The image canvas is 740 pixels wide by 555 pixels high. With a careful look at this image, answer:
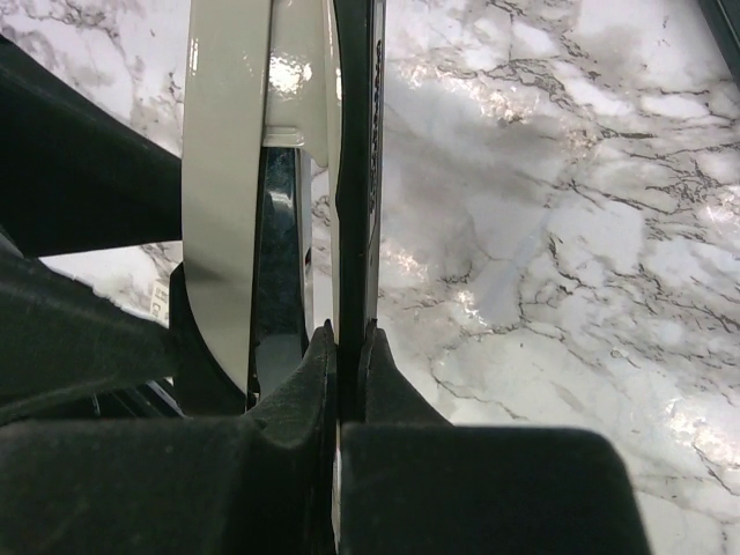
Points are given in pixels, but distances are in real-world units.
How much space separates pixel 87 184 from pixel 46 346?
67 millimetres

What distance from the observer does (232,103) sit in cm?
9.8

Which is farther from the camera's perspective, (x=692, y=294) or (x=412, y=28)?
(x=412, y=28)

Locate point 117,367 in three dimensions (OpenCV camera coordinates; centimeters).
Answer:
(-5.0, 1.7, 8.8)

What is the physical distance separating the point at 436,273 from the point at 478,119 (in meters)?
0.081

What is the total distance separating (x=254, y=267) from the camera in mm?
120

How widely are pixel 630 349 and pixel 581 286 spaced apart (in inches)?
1.43

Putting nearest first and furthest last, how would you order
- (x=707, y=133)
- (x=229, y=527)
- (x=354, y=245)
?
1. (x=229, y=527)
2. (x=354, y=245)
3. (x=707, y=133)

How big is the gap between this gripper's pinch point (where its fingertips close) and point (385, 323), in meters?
0.118

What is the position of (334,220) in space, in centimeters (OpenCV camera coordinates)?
(-0.9, -1.3, 10.3)

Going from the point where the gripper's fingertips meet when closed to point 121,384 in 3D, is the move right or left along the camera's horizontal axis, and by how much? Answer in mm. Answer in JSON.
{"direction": "left", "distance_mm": 45}

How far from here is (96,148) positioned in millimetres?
125

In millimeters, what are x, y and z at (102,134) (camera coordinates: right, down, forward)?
(-74, -40, 123)

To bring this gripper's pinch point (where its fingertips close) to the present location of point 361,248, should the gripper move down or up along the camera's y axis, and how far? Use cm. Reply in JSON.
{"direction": "up", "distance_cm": 2.7}

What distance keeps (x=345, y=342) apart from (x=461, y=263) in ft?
0.440

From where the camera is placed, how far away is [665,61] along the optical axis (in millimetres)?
185

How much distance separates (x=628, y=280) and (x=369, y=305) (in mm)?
145

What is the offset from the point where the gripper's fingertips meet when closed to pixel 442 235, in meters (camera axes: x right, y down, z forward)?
(0.043, -0.043, 0.093)

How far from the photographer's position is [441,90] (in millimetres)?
229

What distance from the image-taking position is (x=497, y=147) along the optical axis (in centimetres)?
22.1

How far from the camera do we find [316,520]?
64 mm

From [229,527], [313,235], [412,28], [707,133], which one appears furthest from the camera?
[313,235]

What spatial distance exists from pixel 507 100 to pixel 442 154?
0.131ft

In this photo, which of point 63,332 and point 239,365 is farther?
point 239,365

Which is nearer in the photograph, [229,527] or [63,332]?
[229,527]

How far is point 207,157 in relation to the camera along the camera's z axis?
0.105 meters

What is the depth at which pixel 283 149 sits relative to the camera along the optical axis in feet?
0.342
